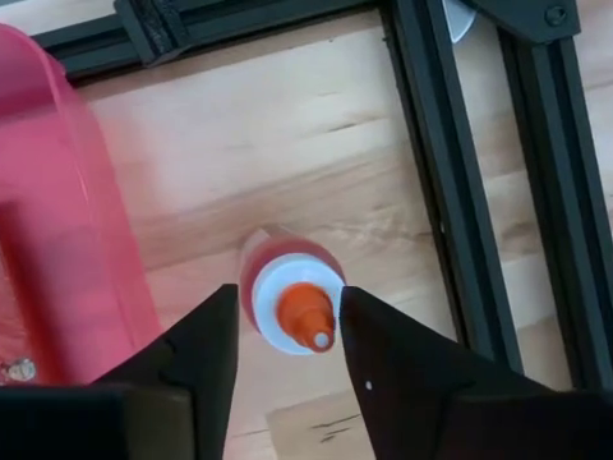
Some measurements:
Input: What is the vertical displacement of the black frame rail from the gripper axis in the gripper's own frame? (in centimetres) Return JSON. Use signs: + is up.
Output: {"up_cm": 0.4}
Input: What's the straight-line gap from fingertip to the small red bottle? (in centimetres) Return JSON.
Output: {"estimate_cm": 0.2}
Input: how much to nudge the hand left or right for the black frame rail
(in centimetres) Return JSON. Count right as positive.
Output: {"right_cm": 8.1}
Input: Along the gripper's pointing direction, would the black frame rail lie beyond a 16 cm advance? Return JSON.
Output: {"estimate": false}
